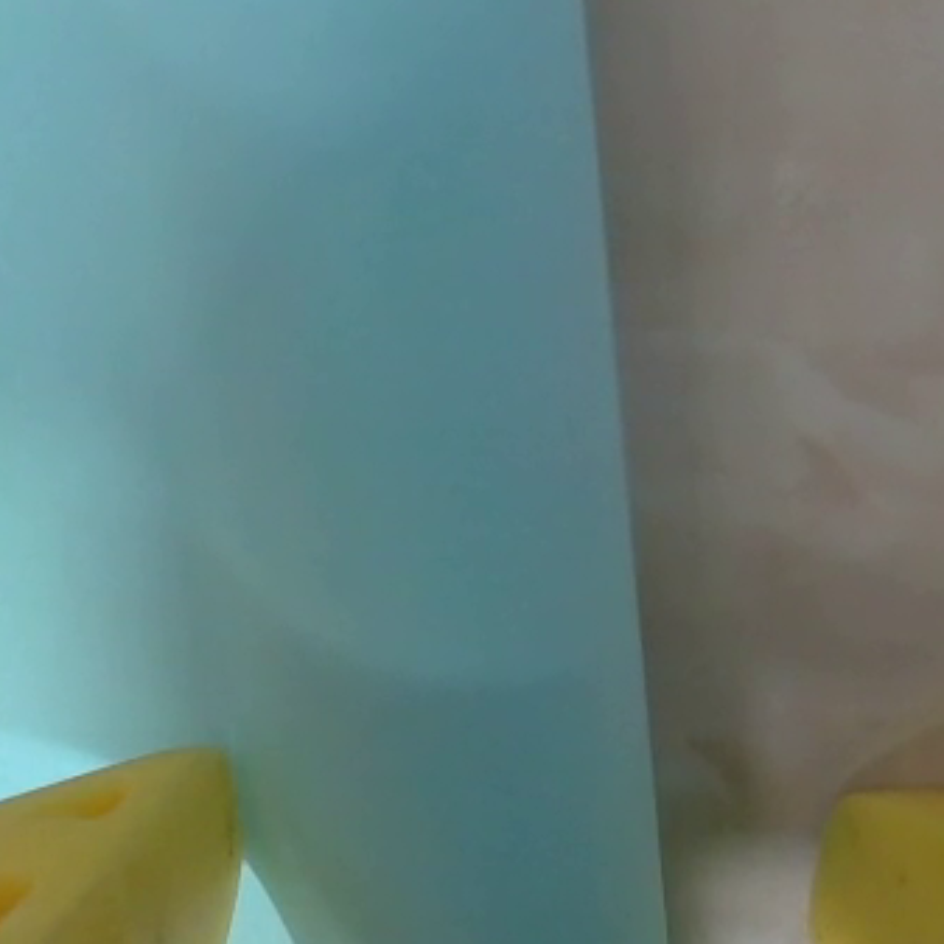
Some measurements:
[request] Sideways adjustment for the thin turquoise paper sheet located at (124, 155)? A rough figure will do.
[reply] 3 centimeters to the left
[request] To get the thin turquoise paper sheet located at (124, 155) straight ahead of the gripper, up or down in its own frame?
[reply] up
